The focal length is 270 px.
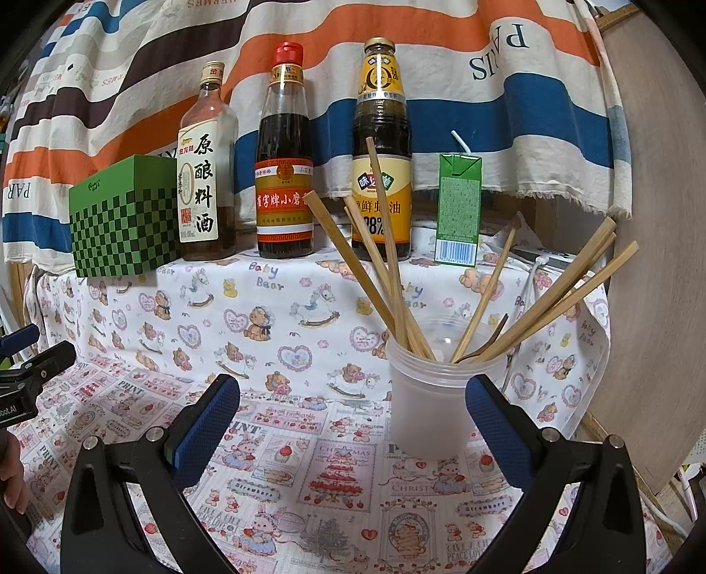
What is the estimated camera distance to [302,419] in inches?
9.76

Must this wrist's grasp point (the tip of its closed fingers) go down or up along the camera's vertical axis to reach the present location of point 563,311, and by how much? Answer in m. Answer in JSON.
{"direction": "up", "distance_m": 0.028}

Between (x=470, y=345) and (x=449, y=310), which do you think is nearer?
(x=470, y=345)

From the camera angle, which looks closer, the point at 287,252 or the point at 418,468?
the point at 418,468

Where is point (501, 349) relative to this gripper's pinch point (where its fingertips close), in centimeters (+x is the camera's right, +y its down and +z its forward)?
(10.5, 0.1, 4.3)

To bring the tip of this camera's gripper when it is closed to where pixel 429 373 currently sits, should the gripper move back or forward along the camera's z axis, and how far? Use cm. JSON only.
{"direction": "forward", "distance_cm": 3.8}

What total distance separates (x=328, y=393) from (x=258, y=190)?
0.23 metres

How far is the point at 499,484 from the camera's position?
0.15 metres

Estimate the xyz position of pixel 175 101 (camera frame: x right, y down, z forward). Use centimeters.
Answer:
(-26.3, -29.0, 25.5)

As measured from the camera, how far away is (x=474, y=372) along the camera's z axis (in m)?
0.16

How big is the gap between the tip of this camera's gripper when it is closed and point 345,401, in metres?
0.17

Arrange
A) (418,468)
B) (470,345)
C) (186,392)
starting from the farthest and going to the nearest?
(186,392), (470,345), (418,468)

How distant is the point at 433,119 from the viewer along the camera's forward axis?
0.812 feet

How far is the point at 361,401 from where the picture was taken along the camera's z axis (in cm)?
27.9

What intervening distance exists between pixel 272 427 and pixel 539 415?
13.41 inches

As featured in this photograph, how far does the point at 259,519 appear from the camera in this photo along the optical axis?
0.13 metres

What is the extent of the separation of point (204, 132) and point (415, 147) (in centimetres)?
23.9

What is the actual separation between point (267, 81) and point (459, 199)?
256 mm

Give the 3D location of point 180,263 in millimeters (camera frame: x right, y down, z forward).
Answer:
(-196, -38, 259)

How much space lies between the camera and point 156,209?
0.24 meters

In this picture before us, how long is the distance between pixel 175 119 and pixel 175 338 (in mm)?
325

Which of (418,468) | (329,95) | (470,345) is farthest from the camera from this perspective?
(329,95)

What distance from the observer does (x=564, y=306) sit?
0.433 ft

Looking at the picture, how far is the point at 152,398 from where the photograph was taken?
0.797ft

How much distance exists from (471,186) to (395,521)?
280 mm

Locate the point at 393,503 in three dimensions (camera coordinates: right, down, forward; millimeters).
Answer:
(29, 151, 155)

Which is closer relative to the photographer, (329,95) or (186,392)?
(329,95)
